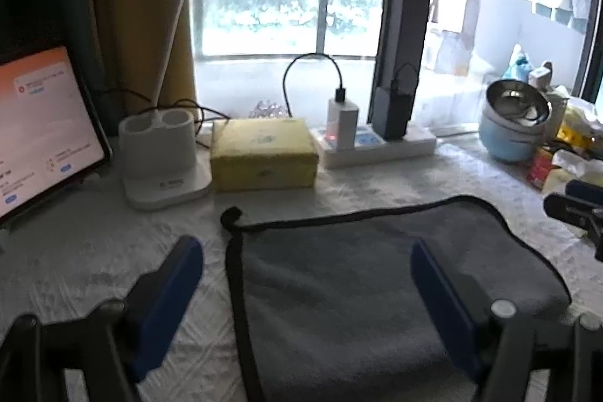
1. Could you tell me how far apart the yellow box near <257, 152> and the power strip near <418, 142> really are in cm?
about 25.2 centimeters
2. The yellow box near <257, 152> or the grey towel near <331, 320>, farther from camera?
the yellow box
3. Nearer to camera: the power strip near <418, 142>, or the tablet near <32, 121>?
the tablet
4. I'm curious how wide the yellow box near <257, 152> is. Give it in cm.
about 11.7 centimeters
